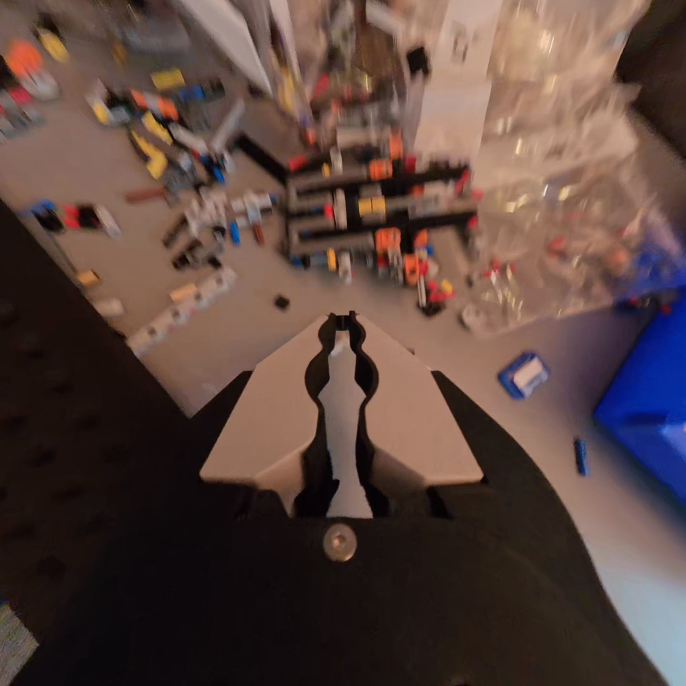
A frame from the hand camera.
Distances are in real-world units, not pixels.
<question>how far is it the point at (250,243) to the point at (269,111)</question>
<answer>11.4cm</answer>
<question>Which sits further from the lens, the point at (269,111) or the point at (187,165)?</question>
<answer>the point at (269,111)</answer>
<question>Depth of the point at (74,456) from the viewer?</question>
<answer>13.5cm</answer>
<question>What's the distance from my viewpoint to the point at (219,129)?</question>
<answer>21.1cm</answer>
